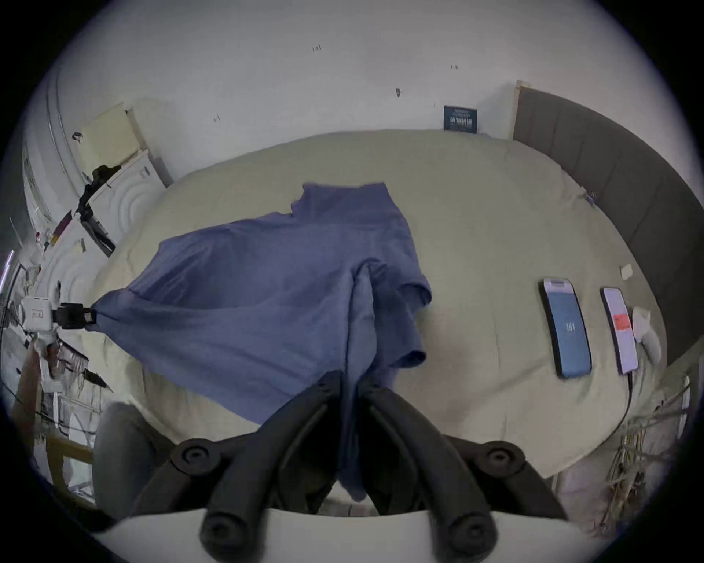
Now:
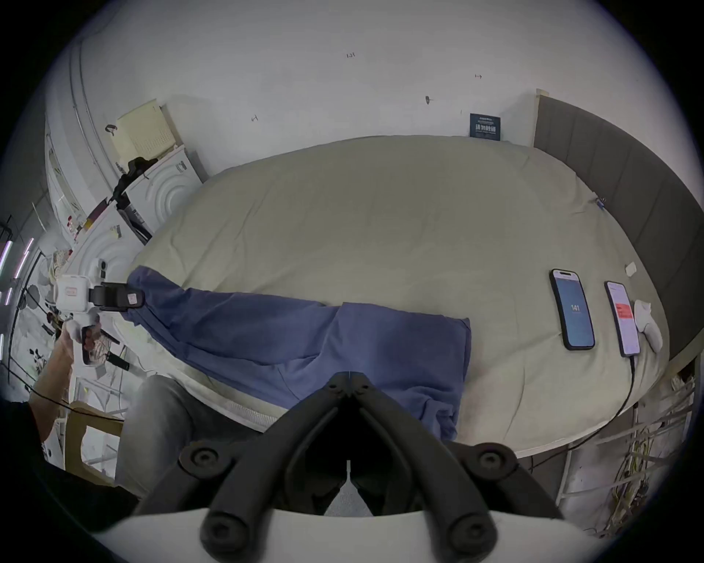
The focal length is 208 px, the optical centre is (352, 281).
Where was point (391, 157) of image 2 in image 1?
[354, 153]
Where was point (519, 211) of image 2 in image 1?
[500, 208]
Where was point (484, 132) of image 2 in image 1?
[459, 125]
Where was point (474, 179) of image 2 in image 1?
[447, 173]
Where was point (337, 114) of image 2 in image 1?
[301, 110]
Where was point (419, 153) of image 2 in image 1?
[386, 147]
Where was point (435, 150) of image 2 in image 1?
[404, 144]
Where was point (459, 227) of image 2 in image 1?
[427, 231]
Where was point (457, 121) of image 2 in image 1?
[430, 114]
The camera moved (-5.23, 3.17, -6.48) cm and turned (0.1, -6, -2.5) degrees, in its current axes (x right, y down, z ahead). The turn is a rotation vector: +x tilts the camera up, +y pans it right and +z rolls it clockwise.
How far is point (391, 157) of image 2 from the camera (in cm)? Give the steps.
Match in image 1: (354, 153)
Lens distortion: too large to triangulate
Depth by eye ≈ 64.7 cm
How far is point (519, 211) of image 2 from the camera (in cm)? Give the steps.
Match in image 1: (500, 208)
Lens distortion: too large to triangulate
Depth by eye ≈ 36.4 cm
